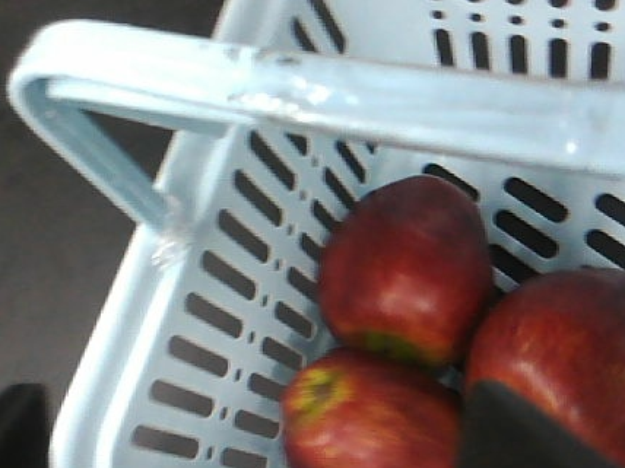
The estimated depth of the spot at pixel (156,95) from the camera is 14.0 cm.
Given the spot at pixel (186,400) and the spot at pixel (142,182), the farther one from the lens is the spot at pixel (186,400).
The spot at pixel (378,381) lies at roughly 27.5 cm from the camera.
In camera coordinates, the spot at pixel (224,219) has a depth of 26.3 cm.
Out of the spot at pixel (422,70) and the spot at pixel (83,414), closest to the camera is the spot at pixel (422,70).
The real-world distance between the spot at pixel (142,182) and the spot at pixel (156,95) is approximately 6.9 cm.
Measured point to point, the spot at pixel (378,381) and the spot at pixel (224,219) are 8.4 cm apart.
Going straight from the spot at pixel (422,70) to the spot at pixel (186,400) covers 16.3 cm.
